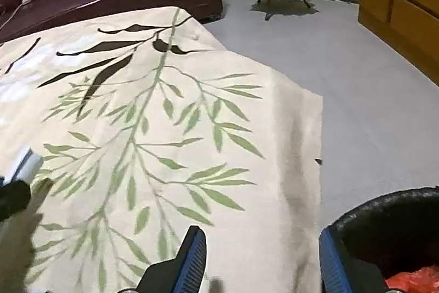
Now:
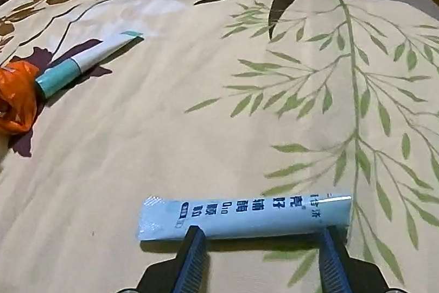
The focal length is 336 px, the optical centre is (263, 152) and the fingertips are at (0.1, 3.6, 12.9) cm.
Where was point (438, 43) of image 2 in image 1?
[238, 93]
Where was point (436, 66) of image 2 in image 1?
[216, 123]
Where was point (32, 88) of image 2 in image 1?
out of view
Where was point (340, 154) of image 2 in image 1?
[84, 231]
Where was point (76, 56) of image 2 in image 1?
out of view
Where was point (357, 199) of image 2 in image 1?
[82, 274]
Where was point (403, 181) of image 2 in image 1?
[123, 257]
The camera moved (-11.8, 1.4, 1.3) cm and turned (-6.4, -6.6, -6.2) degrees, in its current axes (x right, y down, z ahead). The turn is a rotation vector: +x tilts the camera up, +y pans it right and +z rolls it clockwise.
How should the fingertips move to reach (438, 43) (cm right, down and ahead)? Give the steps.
Same point in image 1: (238, 93)
Lens distortion: too large to triangulate
Estimated depth: about 22.1 cm
Right of the camera: about 13.3 cm
Down from the camera: about -8.3 cm
From the fingertips = (right, down, depth) - fingertips = (13.3, -8.3, 22.1) - (0.1, 3.6, 12.9) = (13.2, -11.9, 9.2) cm
Between the fingers? no
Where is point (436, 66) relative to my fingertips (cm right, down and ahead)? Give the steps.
Same point in image 1: (216, 123)
Lens distortion: too large to triangulate
Estimated depth: about 19.9 cm
Right of the camera: about 11.6 cm
Down from the camera: about -5.8 cm
From the fingertips = (right, down, depth) - fingertips = (11.6, -5.8, 19.9) - (0.1, 3.6, 12.9) = (11.5, -9.4, 7.0) cm
Between the fingers? no
